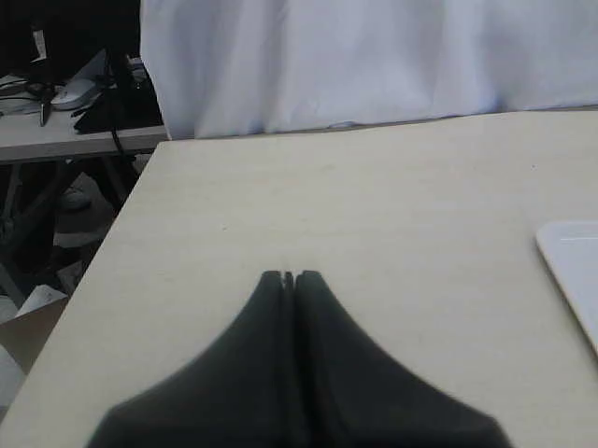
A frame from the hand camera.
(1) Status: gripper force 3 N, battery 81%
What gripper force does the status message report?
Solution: 3 N
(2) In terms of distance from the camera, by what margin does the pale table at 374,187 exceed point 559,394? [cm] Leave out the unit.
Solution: 22.0
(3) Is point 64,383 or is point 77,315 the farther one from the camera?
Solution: point 77,315
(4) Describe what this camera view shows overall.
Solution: A mostly bare, pale tabletop fills most of the view, with the dark gripper reaching in from the bottom and part of a white object at the right edge. A white cloth hangs behind the table. On the left, there is a cluttered area with dark items and cables.
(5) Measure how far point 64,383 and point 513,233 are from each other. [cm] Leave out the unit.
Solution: 38.7
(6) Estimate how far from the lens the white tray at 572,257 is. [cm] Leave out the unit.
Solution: 38.8
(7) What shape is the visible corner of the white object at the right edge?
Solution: Its visible corner is rounded.
